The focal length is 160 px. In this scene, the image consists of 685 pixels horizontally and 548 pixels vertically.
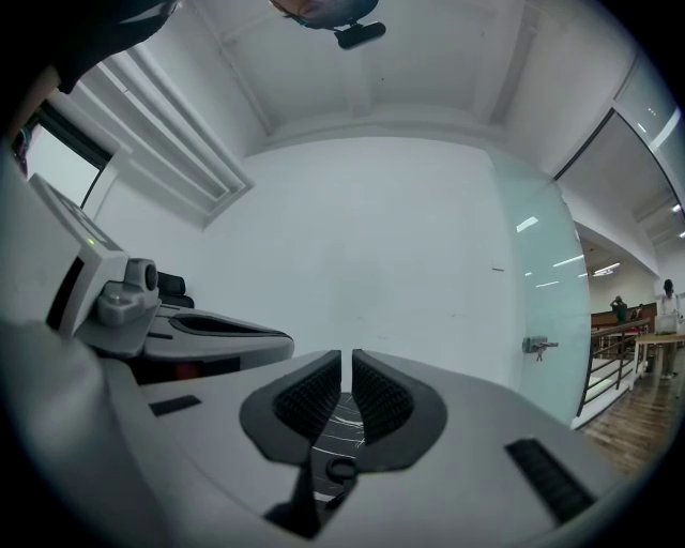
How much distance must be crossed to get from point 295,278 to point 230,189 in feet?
3.859

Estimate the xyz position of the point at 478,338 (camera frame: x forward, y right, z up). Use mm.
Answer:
(650, 680, -344)

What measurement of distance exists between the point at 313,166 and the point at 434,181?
0.884 metres

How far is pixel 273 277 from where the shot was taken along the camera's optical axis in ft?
3.041

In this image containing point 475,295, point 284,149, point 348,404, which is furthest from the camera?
point 284,149

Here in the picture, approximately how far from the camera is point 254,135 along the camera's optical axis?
1.420 m

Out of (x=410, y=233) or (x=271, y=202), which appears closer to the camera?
(x=410, y=233)

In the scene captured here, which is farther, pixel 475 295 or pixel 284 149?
pixel 284 149

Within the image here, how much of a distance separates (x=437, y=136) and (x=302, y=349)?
220.3 centimetres

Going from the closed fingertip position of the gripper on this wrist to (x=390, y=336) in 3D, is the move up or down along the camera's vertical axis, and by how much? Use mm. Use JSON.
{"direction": "down", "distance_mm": 265}

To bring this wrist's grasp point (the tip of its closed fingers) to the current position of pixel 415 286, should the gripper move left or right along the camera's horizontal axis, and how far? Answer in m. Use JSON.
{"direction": "right", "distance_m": 0.364}

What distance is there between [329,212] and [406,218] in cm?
46.5

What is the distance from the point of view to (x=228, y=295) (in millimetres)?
958

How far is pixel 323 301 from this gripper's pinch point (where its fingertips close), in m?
0.749

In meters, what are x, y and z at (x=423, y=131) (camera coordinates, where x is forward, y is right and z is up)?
(1.280, 0.817, 1.472)

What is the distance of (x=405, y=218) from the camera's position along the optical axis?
0.877 metres

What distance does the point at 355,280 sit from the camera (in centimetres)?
83.8

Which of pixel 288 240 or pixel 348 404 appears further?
pixel 288 240

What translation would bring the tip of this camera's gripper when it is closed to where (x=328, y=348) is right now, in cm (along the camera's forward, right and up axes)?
(66.9, -8.1, -34.0)

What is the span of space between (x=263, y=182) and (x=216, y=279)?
866 mm

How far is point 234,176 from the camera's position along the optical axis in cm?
108.1

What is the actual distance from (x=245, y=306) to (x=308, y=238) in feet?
1.932

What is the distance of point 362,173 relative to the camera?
100.9cm

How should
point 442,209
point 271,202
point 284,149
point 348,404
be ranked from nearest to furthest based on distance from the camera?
point 348,404 → point 442,209 → point 271,202 → point 284,149

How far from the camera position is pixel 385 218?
2.941 feet

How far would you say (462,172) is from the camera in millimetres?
891

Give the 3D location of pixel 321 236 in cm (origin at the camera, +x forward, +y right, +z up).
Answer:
(93.8, -14.0, 20.9)
